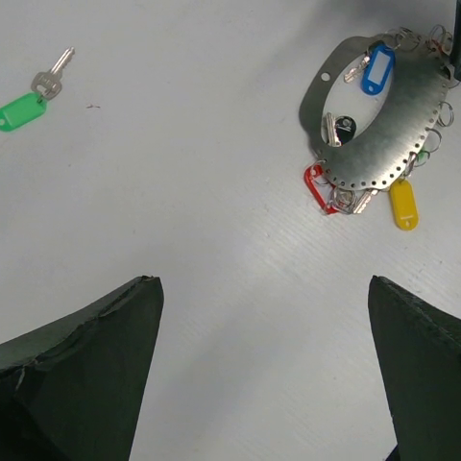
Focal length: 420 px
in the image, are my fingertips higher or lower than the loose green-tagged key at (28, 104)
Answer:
lower
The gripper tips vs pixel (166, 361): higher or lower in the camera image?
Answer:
higher
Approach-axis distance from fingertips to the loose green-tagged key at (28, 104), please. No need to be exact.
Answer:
around 24 cm
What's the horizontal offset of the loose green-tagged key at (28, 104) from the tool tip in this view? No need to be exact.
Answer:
22 cm left
